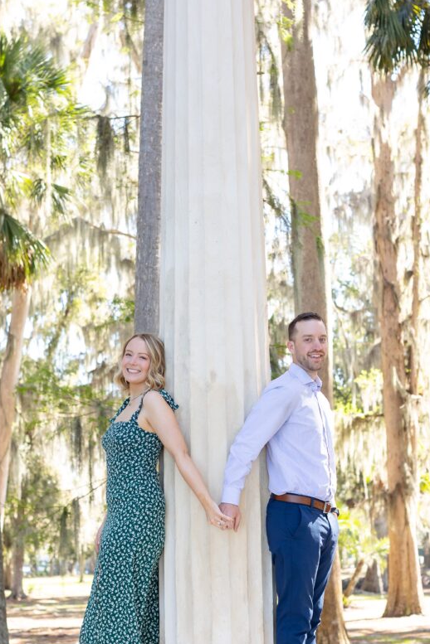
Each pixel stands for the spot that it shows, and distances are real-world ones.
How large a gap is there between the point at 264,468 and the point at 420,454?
16.6 m

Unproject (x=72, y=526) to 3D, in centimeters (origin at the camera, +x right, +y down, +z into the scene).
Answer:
(-214, 309, 1460)

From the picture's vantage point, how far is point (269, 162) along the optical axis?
13.8 m

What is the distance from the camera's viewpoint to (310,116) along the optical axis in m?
12.0

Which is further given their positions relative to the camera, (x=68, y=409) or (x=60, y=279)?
(x=60, y=279)

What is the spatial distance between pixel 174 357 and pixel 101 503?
44.0ft

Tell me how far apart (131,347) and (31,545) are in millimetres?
21546

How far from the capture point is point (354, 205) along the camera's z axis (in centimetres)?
2191

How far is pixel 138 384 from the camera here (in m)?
3.82

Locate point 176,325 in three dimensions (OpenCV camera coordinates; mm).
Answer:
(-148, 13, 3742)

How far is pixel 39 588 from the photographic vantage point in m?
28.9

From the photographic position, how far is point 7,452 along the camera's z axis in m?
16.7

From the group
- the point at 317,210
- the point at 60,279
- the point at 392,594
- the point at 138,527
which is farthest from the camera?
the point at 60,279

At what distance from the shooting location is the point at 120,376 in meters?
3.88

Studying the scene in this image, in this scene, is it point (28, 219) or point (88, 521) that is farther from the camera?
point (88, 521)

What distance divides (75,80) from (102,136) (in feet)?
19.1

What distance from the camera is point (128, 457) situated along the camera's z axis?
146 inches

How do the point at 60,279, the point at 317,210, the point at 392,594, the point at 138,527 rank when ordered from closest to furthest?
the point at 138,527, the point at 317,210, the point at 392,594, the point at 60,279

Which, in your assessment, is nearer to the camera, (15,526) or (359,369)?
(15,526)

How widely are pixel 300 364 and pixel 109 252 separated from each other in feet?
45.8

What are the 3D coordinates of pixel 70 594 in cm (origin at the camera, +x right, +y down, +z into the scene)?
(-376, 710, 2519)

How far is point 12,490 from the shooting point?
64.8 ft

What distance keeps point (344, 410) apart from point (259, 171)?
1475 cm
